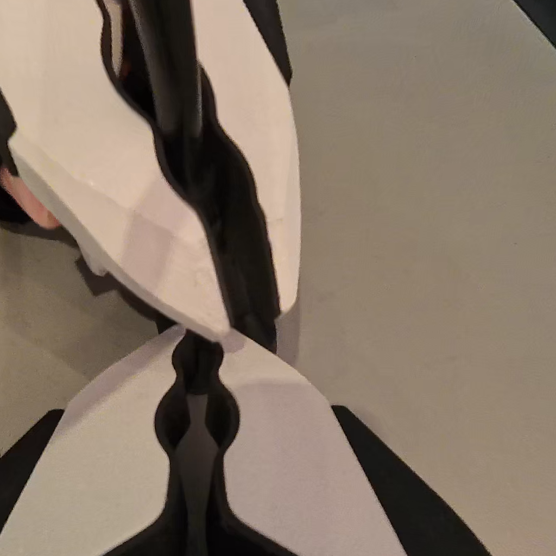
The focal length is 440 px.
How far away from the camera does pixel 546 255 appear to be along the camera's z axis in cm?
20.3

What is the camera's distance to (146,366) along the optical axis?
0.348 feet

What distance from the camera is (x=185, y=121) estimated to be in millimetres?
89

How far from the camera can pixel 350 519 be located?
6.9 cm

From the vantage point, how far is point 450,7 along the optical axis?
0.979 feet

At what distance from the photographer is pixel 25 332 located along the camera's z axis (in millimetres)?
162

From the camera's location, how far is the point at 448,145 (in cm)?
23.6

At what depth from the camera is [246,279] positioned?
107 millimetres

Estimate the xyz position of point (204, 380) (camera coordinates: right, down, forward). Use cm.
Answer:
(-2.6, 3.6, 14.8)

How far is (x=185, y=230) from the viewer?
0.09 m
